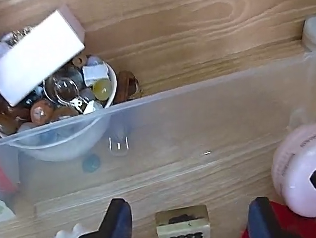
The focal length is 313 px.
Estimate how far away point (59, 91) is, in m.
0.220
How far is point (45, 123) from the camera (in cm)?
21.0
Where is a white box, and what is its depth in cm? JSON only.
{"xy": [37, 58], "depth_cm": 19.5}
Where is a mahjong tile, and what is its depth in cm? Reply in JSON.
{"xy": [183, 227], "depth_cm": 18.8}
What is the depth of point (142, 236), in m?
0.213
